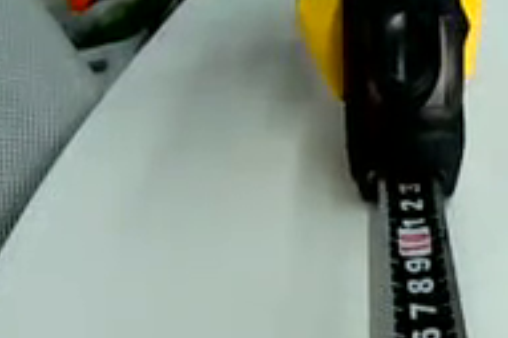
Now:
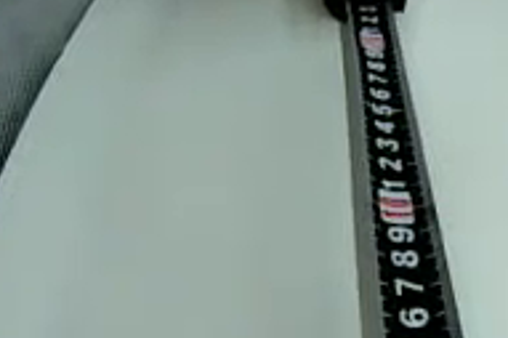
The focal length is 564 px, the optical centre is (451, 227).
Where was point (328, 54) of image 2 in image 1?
[347, 260]
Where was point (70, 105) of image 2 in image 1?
[37, 265]
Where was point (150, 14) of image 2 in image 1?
[145, 150]
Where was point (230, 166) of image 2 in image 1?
out of view
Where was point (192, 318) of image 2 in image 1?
out of view
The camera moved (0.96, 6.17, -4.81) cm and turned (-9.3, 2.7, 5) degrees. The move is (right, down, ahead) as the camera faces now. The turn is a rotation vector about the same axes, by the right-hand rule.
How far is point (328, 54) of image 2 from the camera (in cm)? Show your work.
Match in image 1: (347, 260)
Lens distortion: too large to triangulate
Estimated depth ≈ 24.3 cm
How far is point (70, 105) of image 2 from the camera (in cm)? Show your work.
Match in image 1: (37, 265)
Lens distortion: too large to triangulate
Estimated depth ≈ 22.9 cm
